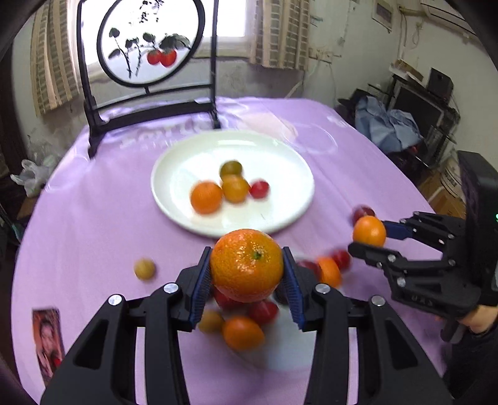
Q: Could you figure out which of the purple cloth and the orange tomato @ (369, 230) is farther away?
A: The purple cloth is the farther one.
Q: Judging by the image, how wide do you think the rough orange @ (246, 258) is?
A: 3.9cm, roughly.
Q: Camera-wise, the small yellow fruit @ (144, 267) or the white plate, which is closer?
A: That would be the small yellow fruit.
